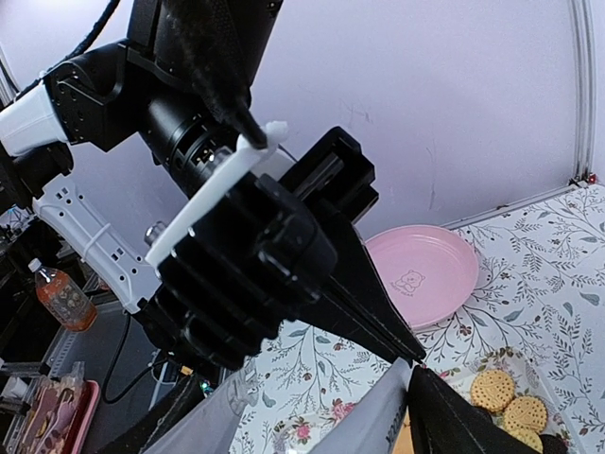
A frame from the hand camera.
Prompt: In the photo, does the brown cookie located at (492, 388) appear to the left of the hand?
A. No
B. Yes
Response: A

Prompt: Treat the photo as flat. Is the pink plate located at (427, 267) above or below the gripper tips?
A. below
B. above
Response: B

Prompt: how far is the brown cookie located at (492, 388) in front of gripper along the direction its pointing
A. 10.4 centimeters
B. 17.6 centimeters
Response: A

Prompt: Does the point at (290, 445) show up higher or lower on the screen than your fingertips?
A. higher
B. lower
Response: B

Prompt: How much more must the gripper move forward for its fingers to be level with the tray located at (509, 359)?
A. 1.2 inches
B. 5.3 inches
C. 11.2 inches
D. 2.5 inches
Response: B

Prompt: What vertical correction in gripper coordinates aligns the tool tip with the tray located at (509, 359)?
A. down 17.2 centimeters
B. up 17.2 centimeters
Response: A

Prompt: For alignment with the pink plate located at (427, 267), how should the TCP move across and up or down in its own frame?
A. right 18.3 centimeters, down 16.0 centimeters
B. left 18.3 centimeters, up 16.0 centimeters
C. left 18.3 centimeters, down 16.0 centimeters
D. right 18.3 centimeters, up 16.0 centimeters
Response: A

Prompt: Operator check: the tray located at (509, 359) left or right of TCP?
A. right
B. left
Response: A

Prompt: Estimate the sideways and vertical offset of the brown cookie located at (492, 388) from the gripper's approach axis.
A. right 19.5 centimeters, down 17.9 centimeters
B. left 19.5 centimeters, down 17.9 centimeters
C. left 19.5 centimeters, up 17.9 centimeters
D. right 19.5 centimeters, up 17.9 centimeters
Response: A

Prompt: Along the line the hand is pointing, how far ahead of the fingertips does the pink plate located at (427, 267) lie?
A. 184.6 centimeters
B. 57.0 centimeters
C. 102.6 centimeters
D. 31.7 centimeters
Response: D

